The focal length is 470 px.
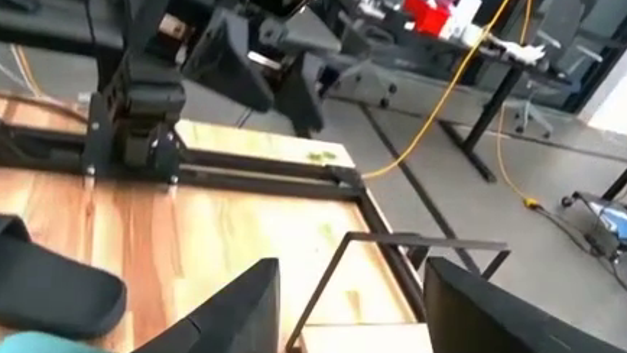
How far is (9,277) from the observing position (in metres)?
0.440

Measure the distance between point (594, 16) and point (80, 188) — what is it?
557.6 centimetres

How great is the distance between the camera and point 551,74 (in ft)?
9.696

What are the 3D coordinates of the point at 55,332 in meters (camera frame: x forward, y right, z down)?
(0.422, -0.236, 0.142)

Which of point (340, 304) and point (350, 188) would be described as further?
point (350, 188)

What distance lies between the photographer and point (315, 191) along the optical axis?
77.9 cm

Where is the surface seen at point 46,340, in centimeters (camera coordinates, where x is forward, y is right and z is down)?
(39.8, -23.0, 14.1)

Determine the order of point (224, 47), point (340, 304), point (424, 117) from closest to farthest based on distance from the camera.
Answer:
point (224, 47) → point (340, 304) → point (424, 117)

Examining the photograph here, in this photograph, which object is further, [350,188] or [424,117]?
[424,117]

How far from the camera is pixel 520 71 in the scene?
3084mm

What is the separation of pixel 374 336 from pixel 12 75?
2291mm

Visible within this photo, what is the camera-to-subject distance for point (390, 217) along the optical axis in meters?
2.531

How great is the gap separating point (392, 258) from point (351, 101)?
3021 mm

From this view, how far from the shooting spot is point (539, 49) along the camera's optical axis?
2.966 meters

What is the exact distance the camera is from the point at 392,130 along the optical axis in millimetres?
3469

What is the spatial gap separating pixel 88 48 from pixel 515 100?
4.581 meters

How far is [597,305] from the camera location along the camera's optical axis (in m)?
2.538

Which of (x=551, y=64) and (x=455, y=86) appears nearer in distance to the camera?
(x=551, y=64)

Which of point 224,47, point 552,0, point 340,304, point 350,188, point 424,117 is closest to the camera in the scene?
point 224,47

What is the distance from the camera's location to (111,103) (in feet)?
1.963

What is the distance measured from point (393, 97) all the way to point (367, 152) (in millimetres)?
1058

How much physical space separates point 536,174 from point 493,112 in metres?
0.699

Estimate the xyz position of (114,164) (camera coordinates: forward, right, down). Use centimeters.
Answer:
(63.4, -26.7, -1.6)
